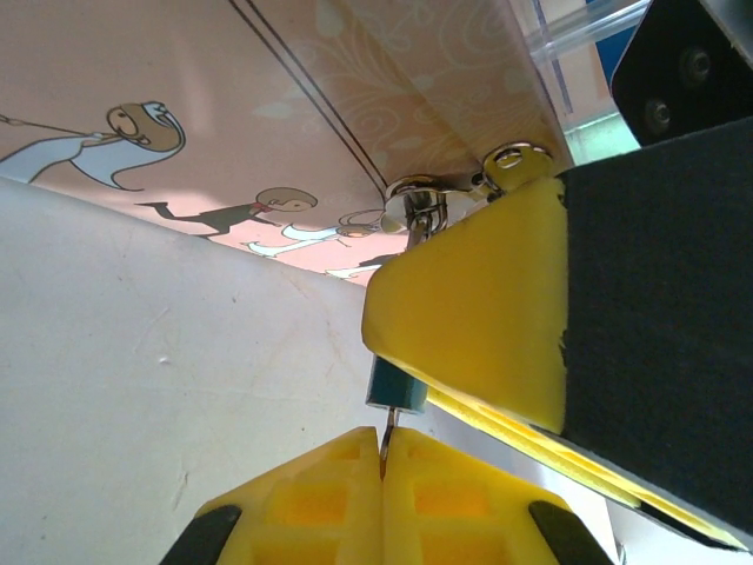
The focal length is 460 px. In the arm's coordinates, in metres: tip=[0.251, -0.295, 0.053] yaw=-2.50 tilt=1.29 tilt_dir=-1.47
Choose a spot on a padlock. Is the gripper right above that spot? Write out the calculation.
Padlock: pixel (392, 386)
Spot straight below the gripper: (241, 469)
Offset right in the picture: about -0.009 m, after correcting for the viewing angle (in raw pixels, the point is right of the landing spot)
Offset up in the picture: about 0.011 m
Picture right, in the arm's axes = (cos(yaw), sin(yaw)) = (cos(-2.50), sin(-2.50)) = (-0.801, -0.598)
Picture up, in the arm's axes = (-sin(yaw), cos(yaw)) = (0.598, -0.801)
Move = offset right * picture right + offset up * picture up = -0.009 * (-0.801, -0.598) + 0.011 * (0.598, -0.801) = (0.014, -0.003) m
New position = tip + move = (0.251, -0.295) + (0.014, -0.003) = (0.265, -0.298) m
Distance to move = sqrt(0.014^2 + (-0.003)^2) = 0.014 m
Lined up (within 0.02 m)? 0.014 < 0.02, so yes
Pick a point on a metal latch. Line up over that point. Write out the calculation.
Metal latch: pixel (415, 195)
Spot straight below the gripper: (241, 469)
Offset right in the picture: about -0.021 m, after correcting for the viewing angle (in raw pixels, the point is right of the landing spot)
Offset up in the picture: about 0.044 m
Picture right, in the arm's axes = (cos(yaw), sin(yaw)) = (cos(-2.50), sin(-2.50)) = (-0.801, -0.598)
Picture up, in the arm's axes = (-sin(yaw), cos(yaw)) = (0.598, -0.801)
Move = offset right * picture right + offset up * picture up = -0.021 * (-0.801, -0.598) + 0.044 * (0.598, -0.801) = (0.043, -0.023) m
New position = tip + move = (0.251, -0.295) + (0.043, -0.023) = (0.294, -0.318) m
Distance to move = sqrt(0.043^2 + (-0.023)^2) = 0.049 m
Lined up before moving (within 0.02 m)? 0.049 >= 0.02, so no
